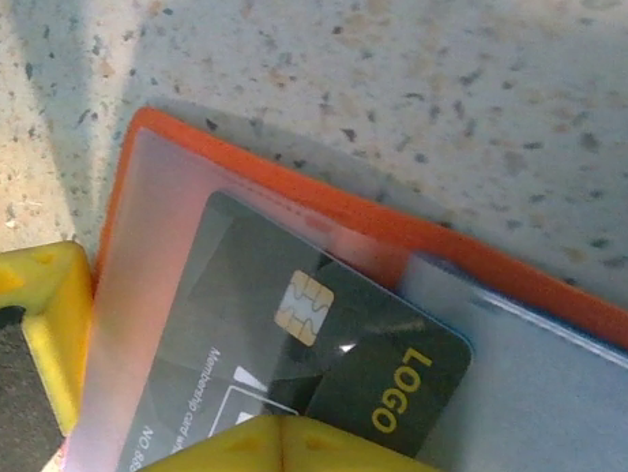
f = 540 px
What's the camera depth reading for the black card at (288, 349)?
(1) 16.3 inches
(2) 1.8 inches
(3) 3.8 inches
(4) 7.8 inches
3

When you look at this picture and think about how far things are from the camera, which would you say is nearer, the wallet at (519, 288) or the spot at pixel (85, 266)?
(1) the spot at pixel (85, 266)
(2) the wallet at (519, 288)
2

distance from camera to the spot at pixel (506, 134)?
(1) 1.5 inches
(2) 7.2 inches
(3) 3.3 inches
3

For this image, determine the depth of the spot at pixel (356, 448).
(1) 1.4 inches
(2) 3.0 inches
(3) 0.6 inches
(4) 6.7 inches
2

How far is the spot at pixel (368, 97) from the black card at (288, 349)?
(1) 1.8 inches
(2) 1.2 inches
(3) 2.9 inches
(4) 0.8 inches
1

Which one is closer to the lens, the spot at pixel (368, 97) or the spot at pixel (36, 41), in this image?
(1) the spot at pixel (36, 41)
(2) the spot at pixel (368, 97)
2

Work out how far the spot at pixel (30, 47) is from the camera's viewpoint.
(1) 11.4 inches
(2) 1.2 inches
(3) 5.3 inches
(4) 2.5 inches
3

